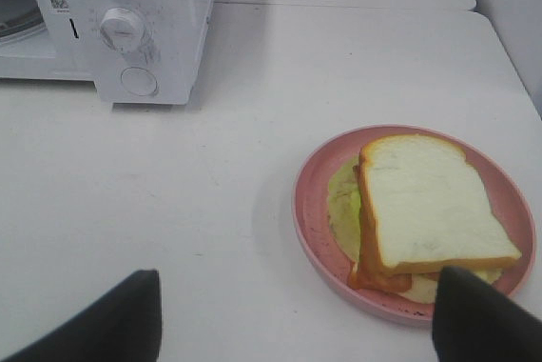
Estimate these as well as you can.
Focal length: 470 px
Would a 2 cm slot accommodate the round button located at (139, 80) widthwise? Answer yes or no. no
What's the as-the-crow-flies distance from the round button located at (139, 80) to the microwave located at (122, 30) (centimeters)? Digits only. 7.0
